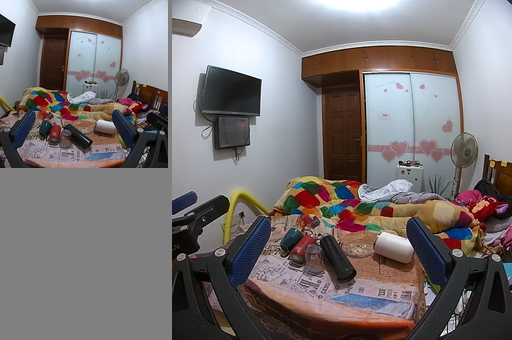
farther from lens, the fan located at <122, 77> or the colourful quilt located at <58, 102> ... The fan
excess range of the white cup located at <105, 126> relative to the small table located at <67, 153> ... 0.6 ft
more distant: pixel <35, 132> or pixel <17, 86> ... Pixel <17, 86>
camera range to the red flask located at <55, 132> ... 1.4 ft
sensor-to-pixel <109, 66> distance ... 8.0 ft
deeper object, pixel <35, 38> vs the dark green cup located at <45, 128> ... Pixel <35, 38>
